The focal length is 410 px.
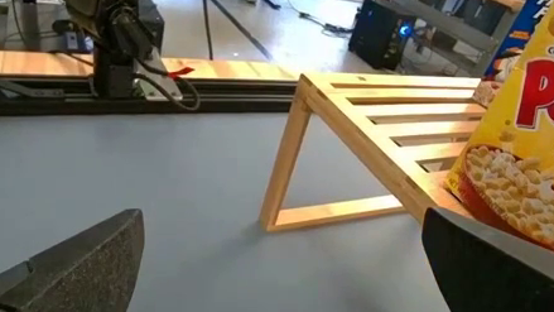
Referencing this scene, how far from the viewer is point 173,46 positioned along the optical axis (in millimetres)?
2543

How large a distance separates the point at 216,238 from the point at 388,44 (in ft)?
10.176

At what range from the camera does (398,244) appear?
1.465 feet

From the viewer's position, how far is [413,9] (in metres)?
3.368

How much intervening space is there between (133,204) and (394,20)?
122.36 inches

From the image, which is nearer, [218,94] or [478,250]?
[478,250]

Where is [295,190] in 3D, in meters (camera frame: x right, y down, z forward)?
(0.021, 0.040, 0.483)

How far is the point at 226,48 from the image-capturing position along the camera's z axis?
274.2 centimetres

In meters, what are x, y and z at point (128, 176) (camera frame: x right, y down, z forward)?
(-0.158, 0.021, 0.425)

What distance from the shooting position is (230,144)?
526mm

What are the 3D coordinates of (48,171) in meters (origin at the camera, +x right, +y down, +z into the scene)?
(-0.231, 0.015, 0.400)

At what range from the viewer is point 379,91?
1.103 ft

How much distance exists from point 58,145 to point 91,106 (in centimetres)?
8.0

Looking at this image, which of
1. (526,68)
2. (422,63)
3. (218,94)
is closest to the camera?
(526,68)

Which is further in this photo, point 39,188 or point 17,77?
point 17,77

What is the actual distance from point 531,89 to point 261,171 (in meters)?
0.336

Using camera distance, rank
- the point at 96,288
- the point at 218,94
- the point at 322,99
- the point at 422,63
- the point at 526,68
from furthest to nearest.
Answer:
1. the point at 422,63
2. the point at 218,94
3. the point at 322,99
4. the point at 526,68
5. the point at 96,288

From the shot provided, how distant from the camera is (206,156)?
490 mm

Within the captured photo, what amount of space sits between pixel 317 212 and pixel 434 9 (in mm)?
3264

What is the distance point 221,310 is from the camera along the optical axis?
1.063 feet

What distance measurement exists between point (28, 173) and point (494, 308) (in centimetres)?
42.2

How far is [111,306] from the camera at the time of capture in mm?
85

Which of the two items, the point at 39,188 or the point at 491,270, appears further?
the point at 39,188
